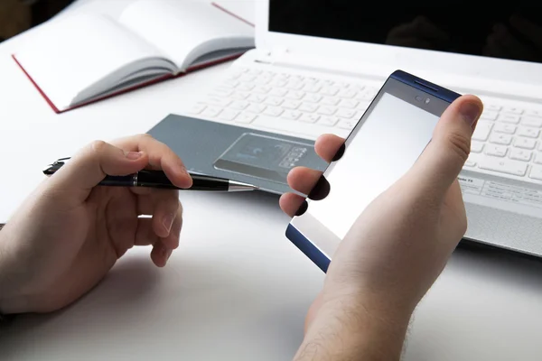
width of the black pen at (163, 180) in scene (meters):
0.01
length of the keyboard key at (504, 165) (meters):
0.03
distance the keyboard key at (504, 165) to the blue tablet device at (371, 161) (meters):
0.11
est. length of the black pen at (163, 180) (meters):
0.13
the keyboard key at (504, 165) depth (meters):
0.53
